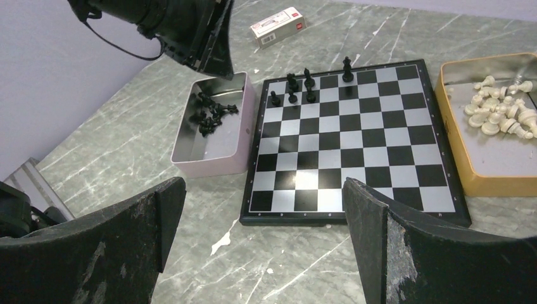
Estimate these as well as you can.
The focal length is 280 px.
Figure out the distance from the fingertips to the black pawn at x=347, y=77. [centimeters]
approx 37.4cm
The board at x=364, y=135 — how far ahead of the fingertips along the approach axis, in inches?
Around 7.7in to go.
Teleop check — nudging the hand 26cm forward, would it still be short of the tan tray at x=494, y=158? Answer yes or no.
No.
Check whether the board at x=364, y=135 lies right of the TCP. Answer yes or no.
Yes.
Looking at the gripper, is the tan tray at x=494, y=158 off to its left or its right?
right
